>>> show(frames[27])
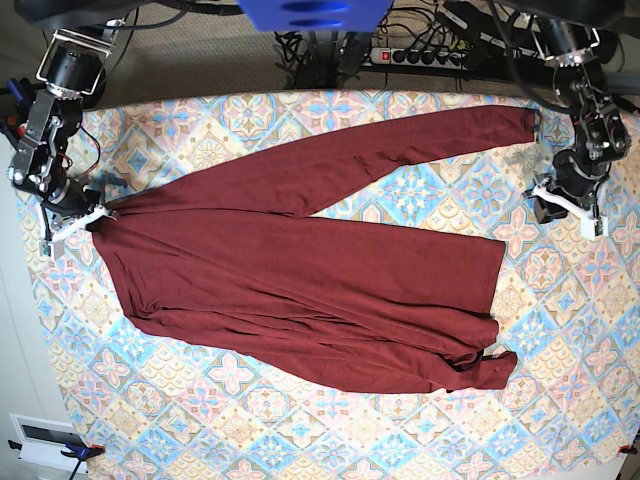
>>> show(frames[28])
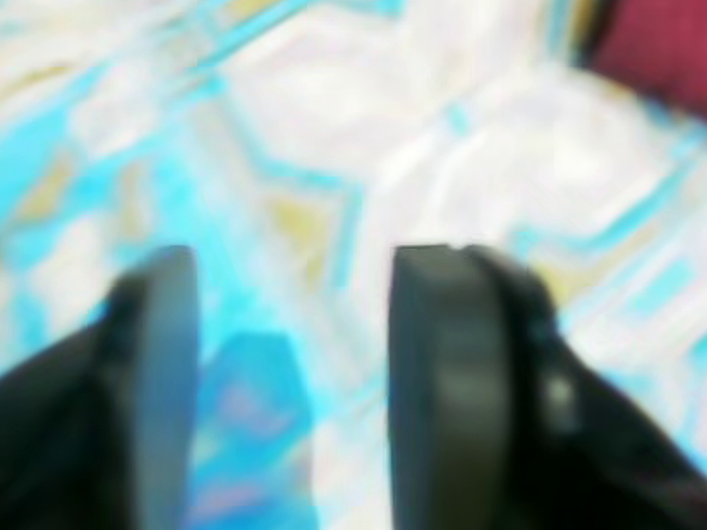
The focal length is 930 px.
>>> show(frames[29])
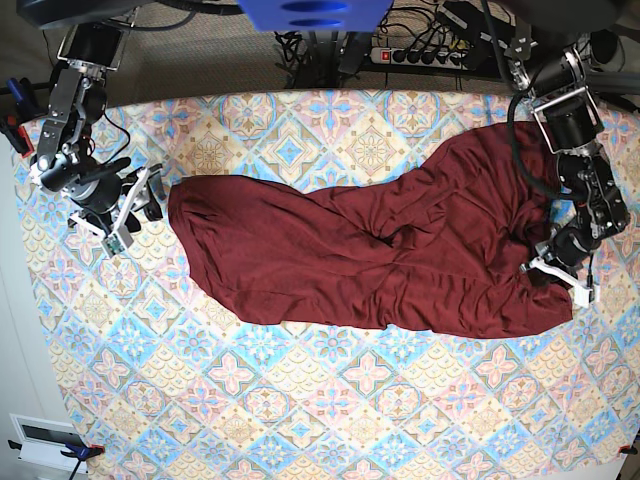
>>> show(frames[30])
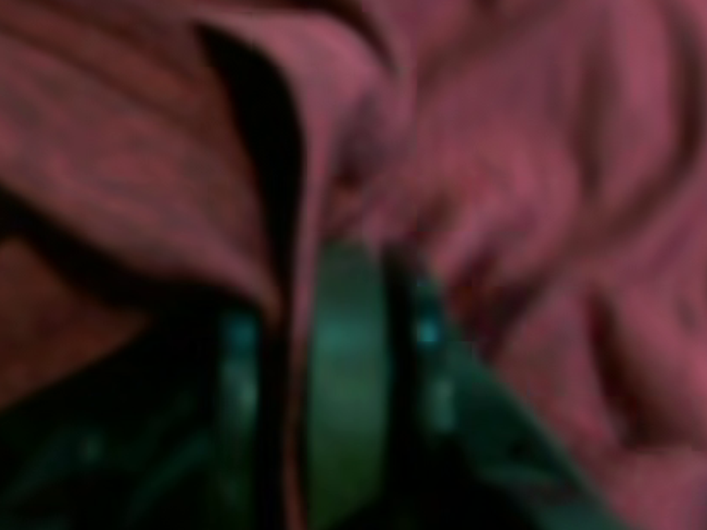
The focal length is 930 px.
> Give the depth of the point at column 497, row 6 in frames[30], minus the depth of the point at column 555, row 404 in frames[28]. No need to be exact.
0.08 m
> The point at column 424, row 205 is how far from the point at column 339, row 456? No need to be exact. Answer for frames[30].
Approx. 0.07 m
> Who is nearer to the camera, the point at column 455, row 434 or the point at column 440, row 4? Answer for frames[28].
The point at column 455, row 434
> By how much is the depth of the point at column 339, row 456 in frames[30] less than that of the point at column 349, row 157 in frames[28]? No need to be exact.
0.08 m
